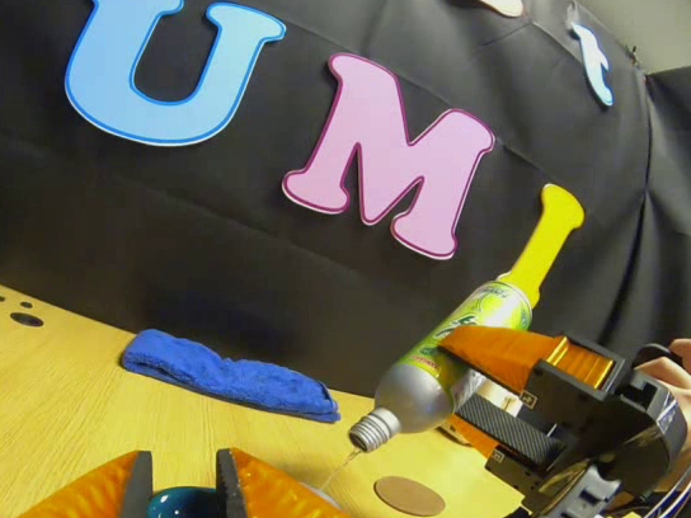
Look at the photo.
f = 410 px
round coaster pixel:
(409, 497)
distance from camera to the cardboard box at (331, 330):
cardboard box not found
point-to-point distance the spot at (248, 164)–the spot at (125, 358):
40.7 centimeters
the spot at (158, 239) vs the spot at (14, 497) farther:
the spot at (158, 239)
